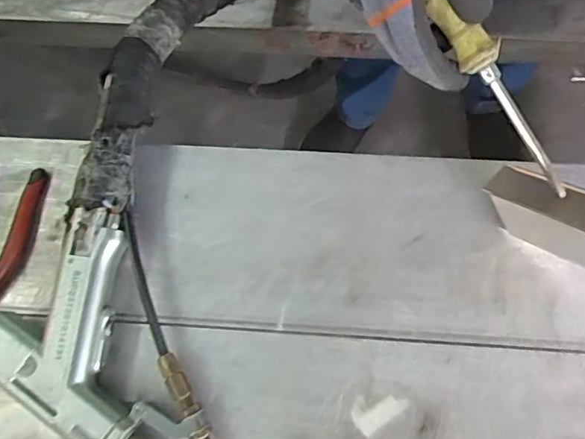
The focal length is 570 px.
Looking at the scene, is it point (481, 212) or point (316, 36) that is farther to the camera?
point (316, 36)

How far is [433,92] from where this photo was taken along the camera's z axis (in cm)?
113.6

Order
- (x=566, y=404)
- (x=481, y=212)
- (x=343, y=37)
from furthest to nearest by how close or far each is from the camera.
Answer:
(x=343, y=37) > (x=481, y=212) > (x=566, y=404)

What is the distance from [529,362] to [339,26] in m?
0.410

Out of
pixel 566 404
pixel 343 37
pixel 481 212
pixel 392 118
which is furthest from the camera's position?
pixel 392 118

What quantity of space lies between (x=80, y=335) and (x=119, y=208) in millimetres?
99

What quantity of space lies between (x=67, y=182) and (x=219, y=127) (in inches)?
27.11

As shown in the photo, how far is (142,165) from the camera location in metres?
0.482

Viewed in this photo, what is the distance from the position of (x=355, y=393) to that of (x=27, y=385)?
239 mm

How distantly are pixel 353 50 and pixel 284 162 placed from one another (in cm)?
25.0

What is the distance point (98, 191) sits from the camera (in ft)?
1.442

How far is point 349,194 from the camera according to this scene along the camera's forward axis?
47.0 centimetres

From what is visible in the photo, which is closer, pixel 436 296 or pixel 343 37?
pixel 436 296

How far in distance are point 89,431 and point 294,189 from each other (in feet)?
0.776

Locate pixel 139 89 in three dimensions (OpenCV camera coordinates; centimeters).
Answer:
(-12.4, -10.7, 46.7)

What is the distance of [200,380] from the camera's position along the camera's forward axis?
447 mm

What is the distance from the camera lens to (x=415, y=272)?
0.451 metres

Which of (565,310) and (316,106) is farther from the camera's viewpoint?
(316,106)

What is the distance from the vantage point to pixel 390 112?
3.587ft

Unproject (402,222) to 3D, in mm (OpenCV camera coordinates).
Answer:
(91, 2, 461)

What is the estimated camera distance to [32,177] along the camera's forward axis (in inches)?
19.23

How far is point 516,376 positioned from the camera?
1.399 feet

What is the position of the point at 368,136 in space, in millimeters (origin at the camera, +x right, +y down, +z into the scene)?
(151, -163, 1100)
